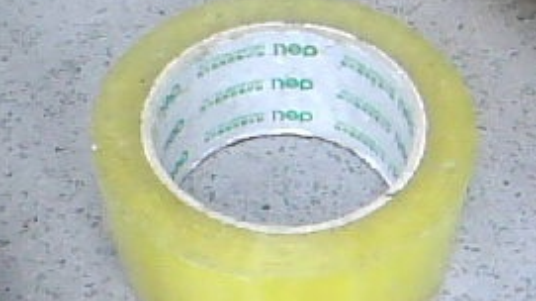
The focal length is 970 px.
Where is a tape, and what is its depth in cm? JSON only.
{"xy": [273, 64], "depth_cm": 31.4}
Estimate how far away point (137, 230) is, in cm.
25.7
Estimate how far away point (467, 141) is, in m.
0.277
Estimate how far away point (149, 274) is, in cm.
27.1
